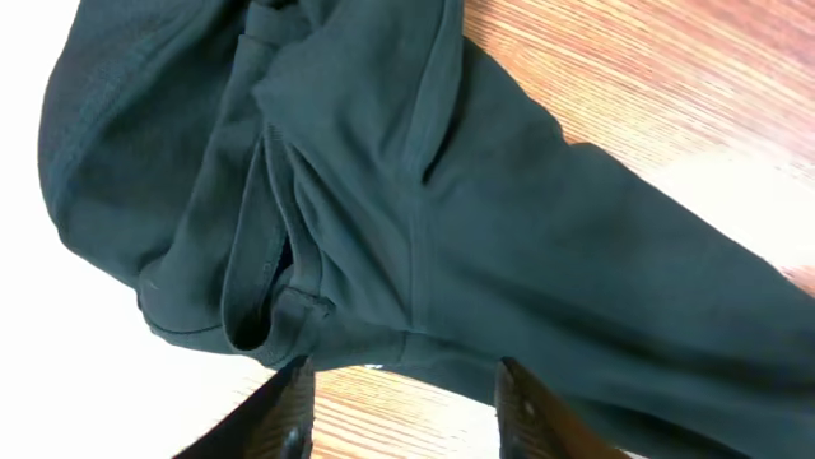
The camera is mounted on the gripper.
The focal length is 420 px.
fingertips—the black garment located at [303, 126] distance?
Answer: 14.0 cm in a straight line.
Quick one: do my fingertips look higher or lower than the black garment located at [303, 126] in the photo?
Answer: The fingertips are lower in the photo.
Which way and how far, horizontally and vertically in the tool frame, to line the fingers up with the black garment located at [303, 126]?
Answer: The gripper should go 4.9 cm left and 3.0 cm up.
